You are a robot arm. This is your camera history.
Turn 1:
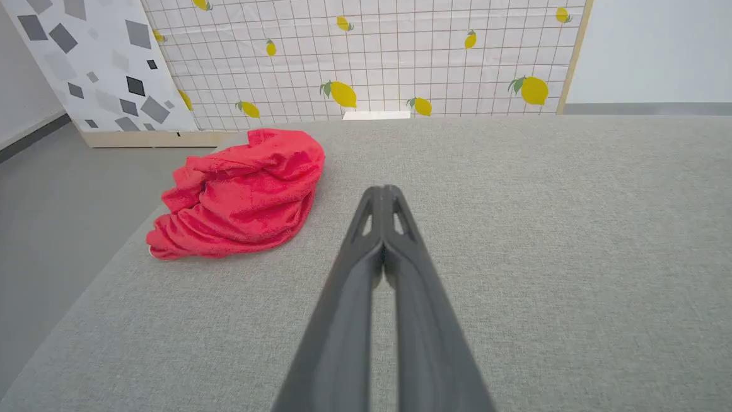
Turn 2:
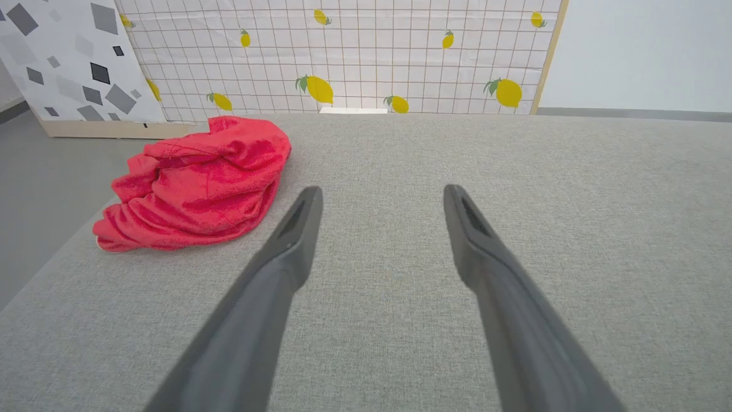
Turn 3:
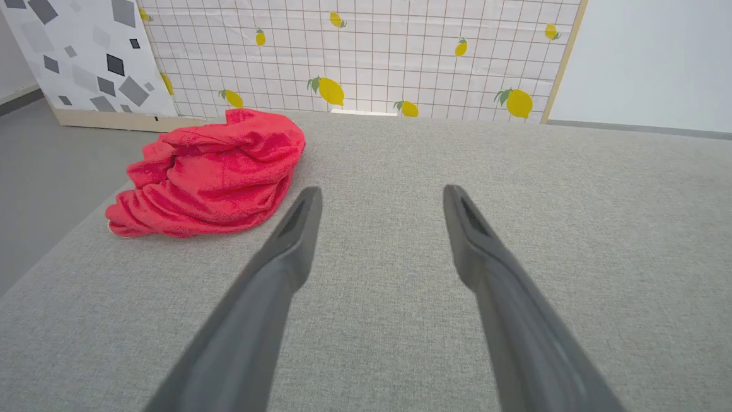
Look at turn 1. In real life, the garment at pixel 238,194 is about 16.2 cm long.
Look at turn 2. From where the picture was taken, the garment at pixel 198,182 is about 27.3 cm away.
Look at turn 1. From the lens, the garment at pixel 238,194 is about 28.9 cm away.
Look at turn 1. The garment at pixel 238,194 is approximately 10.3 cm in width.
